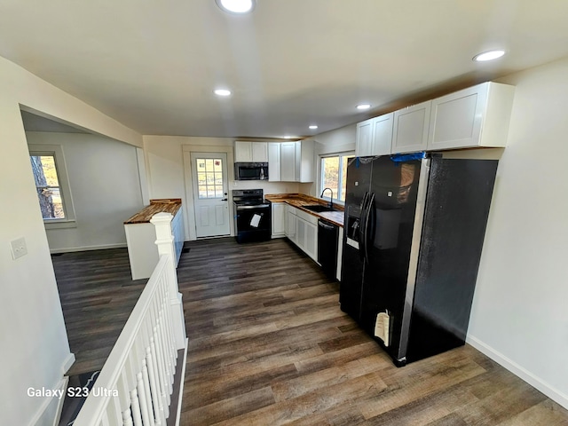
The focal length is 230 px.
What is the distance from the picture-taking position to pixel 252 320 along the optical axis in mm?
2504

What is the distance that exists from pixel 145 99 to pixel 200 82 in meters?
0.85

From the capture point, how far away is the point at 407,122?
2.27 meters

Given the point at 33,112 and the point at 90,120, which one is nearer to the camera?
the point at 33,112

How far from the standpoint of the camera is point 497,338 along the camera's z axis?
78.2 inches

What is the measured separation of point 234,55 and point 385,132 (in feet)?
5.94

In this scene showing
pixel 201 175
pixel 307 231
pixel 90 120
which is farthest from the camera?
pixel 201 175

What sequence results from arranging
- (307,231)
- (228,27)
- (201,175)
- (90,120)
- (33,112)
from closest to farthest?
(228,27)
(33,112)
(90,120)
(307,231)
(201,175)

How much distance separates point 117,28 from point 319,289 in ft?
10.1

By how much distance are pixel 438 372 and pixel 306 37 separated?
261 cm

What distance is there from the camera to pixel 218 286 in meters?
3.23

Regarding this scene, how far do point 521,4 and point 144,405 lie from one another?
2.41m

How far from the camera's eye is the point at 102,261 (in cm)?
414

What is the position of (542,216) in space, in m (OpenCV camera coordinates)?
(1.86, 0.03, 1.67)

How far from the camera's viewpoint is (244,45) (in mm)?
1347

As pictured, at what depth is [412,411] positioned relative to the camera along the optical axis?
159 centimetres

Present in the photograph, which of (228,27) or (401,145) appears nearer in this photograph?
(228,27)

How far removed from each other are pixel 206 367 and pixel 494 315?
2.49 metres

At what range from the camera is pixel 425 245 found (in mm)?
1781

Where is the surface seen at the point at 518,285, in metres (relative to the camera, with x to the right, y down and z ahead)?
(1.85, 0.57, 1.83)

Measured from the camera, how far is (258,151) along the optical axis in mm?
5070

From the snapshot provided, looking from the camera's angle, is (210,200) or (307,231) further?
(210,200)

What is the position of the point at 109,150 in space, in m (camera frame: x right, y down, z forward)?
(-3.39, -1.21, 4.50)
